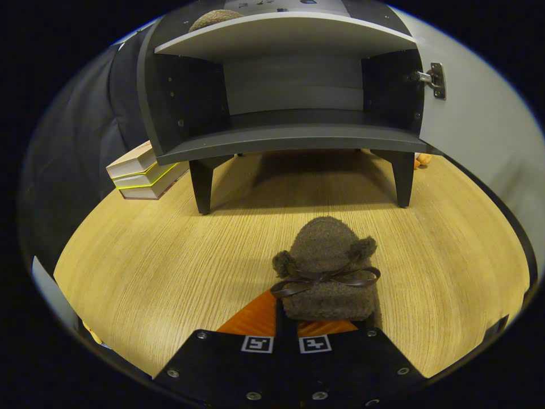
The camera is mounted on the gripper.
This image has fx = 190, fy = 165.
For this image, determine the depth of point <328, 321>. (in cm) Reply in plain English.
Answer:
Measured from the camera, point <328, 321> is 8.4 cm away.
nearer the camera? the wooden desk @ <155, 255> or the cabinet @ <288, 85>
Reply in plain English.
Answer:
In the depth comparison of the wooden desk @ <155, 255> and the cabinet @ <288, 85>, the closer one is the wooden desk.
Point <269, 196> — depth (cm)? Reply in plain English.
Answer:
In this image, the depth of point <269, 196> is roughly 30.6 cm.
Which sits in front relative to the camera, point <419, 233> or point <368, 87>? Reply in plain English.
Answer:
For point <419, 233> versus point <368, 87>, closer to the camera is point <419, 233>.
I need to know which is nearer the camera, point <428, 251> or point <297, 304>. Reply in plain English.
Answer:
Comparing how far point <428, 251> and point <297, 304> are from the camera, the nearer is point <297, 304>.
